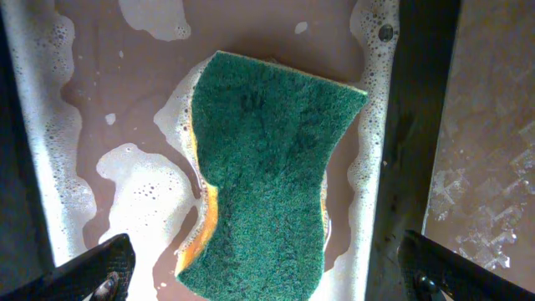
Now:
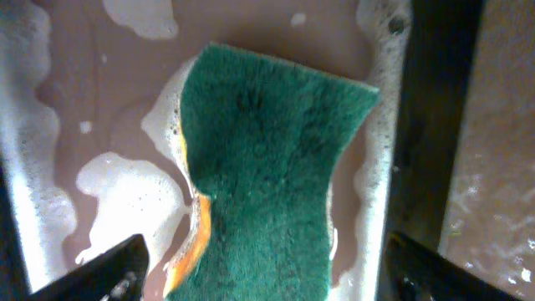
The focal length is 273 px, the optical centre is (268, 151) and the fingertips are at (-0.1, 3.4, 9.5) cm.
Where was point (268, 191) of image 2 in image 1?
[269, 182]
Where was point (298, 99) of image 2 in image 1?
[295, 101]
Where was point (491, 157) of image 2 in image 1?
[476, 153]
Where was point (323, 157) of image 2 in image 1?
[317, 152]
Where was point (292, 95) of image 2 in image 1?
[290, 97]
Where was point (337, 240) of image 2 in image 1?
[331, 227]
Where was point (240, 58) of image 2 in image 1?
[244, 65]
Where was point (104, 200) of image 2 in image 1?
[120, 188]
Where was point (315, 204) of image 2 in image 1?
[310, 194]
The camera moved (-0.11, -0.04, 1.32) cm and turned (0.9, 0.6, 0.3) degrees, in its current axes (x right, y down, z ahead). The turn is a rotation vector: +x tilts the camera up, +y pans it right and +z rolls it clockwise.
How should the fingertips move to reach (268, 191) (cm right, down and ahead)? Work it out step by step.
Match in image 1: (269, 182)
Lens distortion: small
With the camera's turn undone = (269, 182) rotated by (-0.9, -0.6, -0.3) degrees = (266, 186)
Parallax in y = 186 - 191 = -5 px, too small to triangulate
Depth by eye ≈ 10.3 cm
Right of the camera = (x - centre x) * depth / focal length = (268 - 268) * 10.3 / 273 = 0.0 cm
Down from the camera = (y - centre y) * depth / focal length = (191 - 151) * 10.3 / 273 = 1.5 cm
Offset = (right, down, depth) - fingertips = (0.0, 1.5, 10.3) - (-0.1, 3.4, 9.5) = (0.1, -1.9, 0.8) cm
Would the fingertips close on that exact spot? no
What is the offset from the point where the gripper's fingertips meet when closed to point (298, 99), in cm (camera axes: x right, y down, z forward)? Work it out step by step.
Match in image 1: (295, 101)
Lens distortion: small
With the camera's turn undone = (295, 101) rotated by (-0.9, -0.6, -0.3) degrees = (292, 105)
Parallax in x = 292 - 298 = -6 px, too small to triangulate
Depth by eye ≈ 9.5 cm
Right of the camera = (x - centre x) * depth / focal length = (298 - 268) * 9.5 / 273 = 1.0 cm
Down from the camera = (y - centre y) * depth / focal length = (99 - 151) * 9.5 / 273 = -1.8 cm
Offset = (right, down, depth) - fingertips = (1.0, -1.8, 9.5) - (-0.1, 3.4, 9.5) = (1.1, -5.2, 0.0) cm
Would the fingertips close on that exact spot? no
